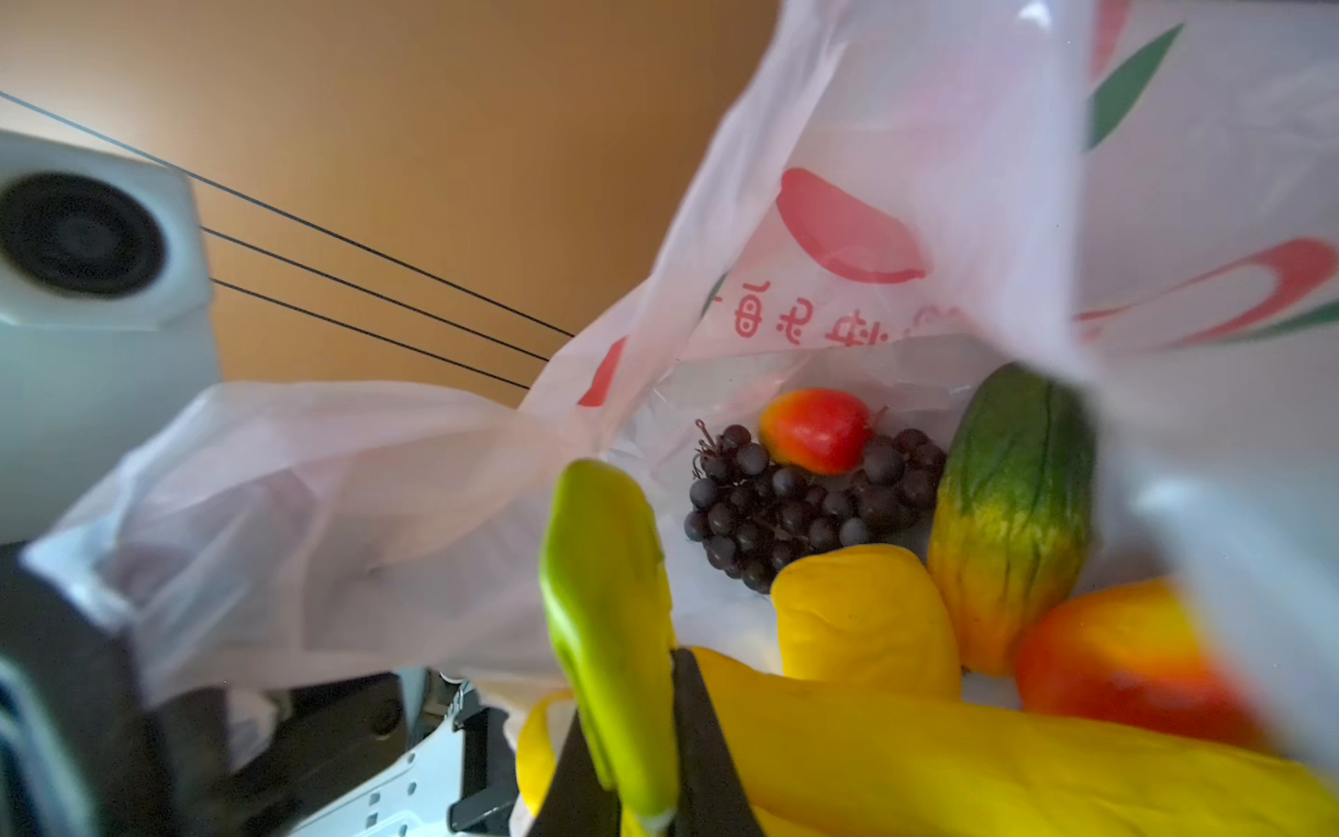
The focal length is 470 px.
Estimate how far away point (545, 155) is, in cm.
41.8
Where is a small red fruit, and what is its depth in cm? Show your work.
Location: (816, 432)
Edge pixels: (764, 411), (865, 443)
Apparent size = √((865 − 764)² + (443 − 411)²) = 106 px
Physical size ≈ 5.6 cm
Depth = focal length × physical size / apparent size = 470 × 5.6 / 106 = 24.8 cm
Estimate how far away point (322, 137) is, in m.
0.363
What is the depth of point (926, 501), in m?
0.215
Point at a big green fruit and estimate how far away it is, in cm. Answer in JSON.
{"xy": [1013, 523], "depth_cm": 18.0}
